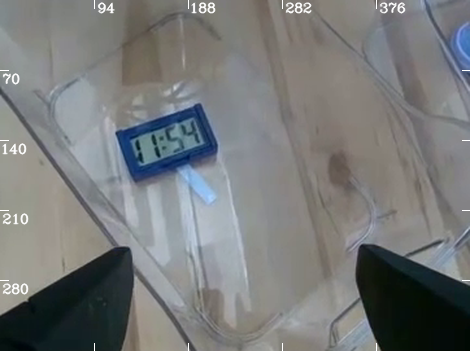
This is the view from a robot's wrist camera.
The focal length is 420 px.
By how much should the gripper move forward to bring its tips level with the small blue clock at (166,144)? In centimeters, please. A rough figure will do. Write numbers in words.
eighteen centimetres
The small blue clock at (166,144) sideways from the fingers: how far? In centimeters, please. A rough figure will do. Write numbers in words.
left by four centimetres
